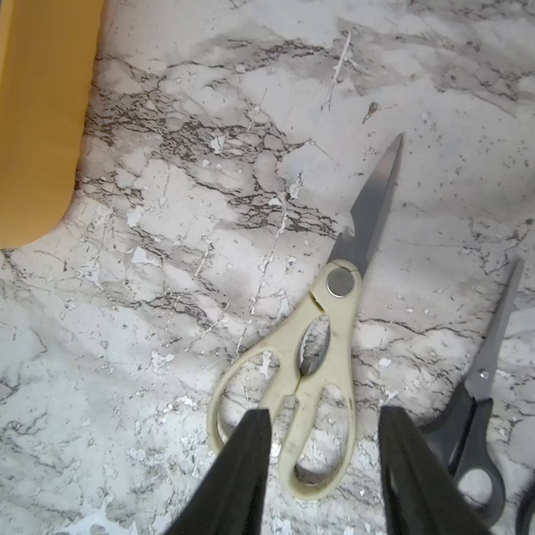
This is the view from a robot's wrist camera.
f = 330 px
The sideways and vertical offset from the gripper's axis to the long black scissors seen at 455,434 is 0.074 m right and 0.075 m down.
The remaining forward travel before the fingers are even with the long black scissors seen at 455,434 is 0.053 m.
